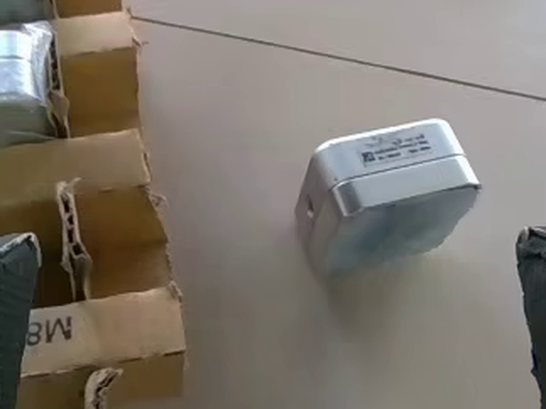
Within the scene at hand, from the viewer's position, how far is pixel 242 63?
0.238 m

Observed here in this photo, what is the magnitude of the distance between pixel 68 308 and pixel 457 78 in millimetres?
170

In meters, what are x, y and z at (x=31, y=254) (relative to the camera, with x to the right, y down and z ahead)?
(-0.037, 0.008, 0.099)

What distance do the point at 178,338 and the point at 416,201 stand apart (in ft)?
0.237

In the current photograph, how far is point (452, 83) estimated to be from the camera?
24.8 cm

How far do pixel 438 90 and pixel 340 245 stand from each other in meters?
0.091

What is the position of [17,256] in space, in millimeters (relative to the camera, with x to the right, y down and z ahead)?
(-37, 7, 93)

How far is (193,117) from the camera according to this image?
0.223 meters

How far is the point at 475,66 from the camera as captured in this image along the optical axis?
0.255 metres

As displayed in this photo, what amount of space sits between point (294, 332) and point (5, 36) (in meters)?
0.112

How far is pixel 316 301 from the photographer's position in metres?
0.196

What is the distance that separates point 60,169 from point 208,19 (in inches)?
4.31

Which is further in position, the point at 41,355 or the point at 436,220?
the point at 436,220

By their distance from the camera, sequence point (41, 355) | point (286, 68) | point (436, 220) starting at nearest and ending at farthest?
1. point (41, 355)
2. point (436, 220)
3. point (286, 68)

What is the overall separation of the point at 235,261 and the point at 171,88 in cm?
6.9

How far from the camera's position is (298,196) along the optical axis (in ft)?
0.696

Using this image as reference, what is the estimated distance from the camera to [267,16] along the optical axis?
0.828 ft

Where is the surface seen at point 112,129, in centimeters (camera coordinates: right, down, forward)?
(-4.7, -2.2, 19.4)

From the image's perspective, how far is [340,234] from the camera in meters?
0.178

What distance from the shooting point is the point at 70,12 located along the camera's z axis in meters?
0.199

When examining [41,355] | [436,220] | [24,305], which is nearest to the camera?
[24,305]

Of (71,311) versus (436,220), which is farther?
(436,220)

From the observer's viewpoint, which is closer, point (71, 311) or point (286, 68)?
point (71, 311)
